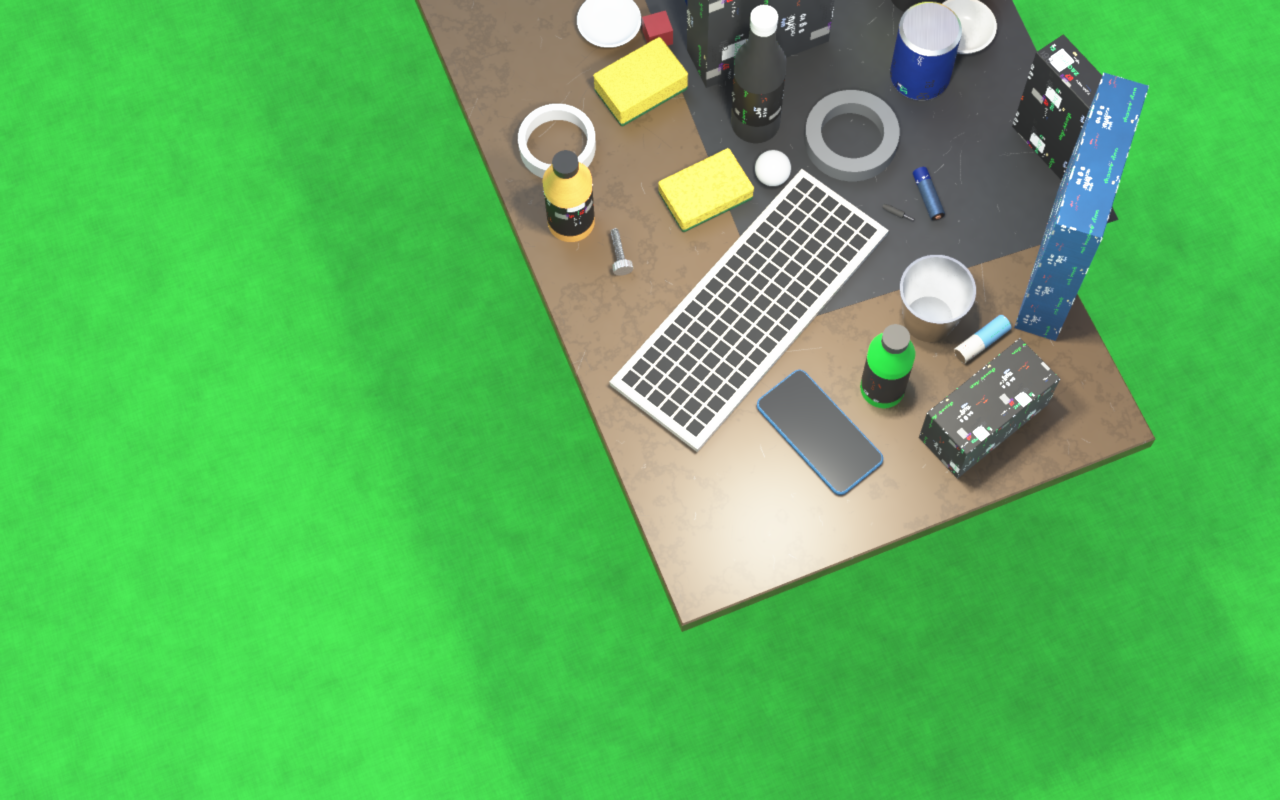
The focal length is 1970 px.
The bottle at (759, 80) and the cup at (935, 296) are 0.33 metres apart.
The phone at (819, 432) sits 2.25 metres from the camera.
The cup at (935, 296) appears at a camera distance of 2.31 metres.
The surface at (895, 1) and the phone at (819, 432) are 0.59 metres apart.
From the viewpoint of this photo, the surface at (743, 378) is 2.26 metres away.
